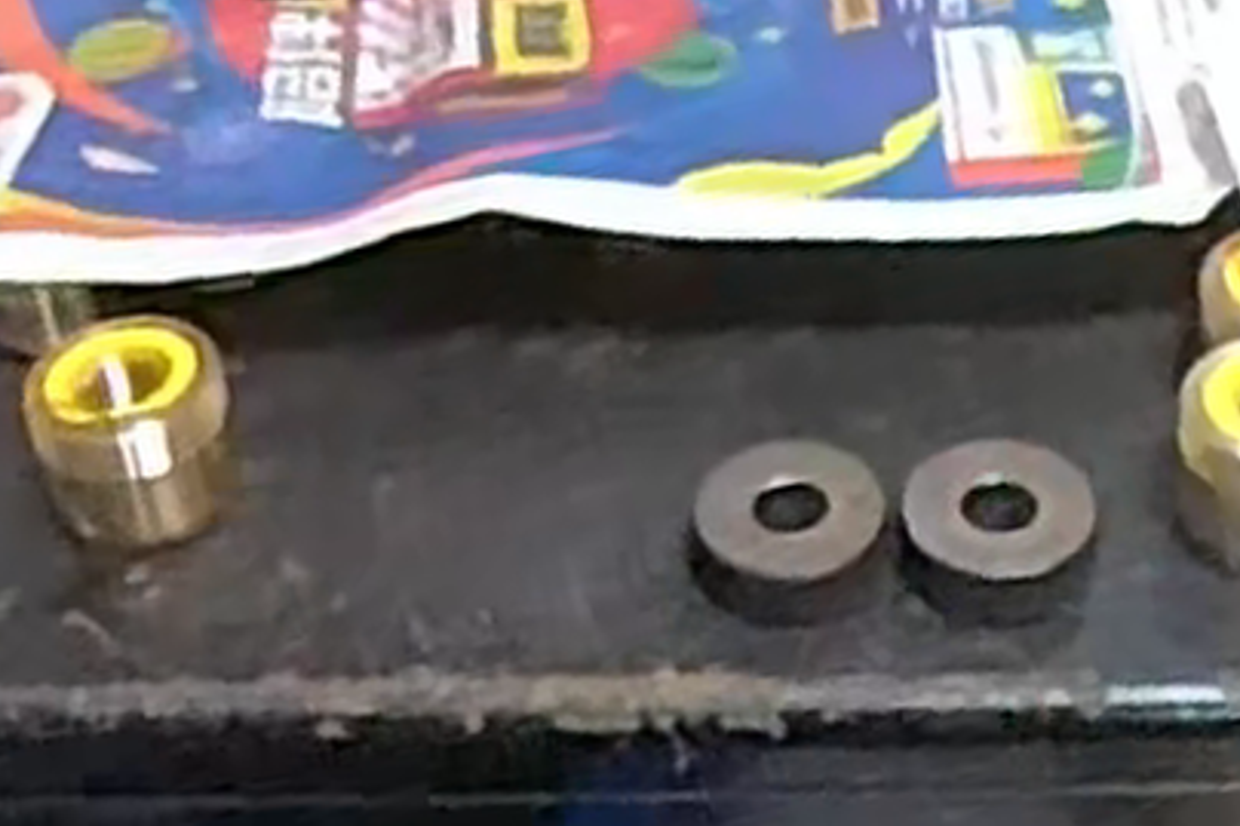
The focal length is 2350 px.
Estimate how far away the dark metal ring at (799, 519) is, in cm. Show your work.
Edges: (687, 531), (885, 531)
Physical span ≈ 4.2 cm
Span in the image = 885 - 687 = 198 px
Depth = focal length · physical span / span in the image = 2350 · 4.2 / 198 = 49.8 cm
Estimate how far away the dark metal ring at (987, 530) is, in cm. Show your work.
Edges: (899, 525), (1098, 525)
Physical span ≈ 4.2 cm
Span in the image = 1098 - 899 = 199 px
Depth = focal length · physical span / span in the image = 2350 · 4.2 / 199 = 49.6 cm
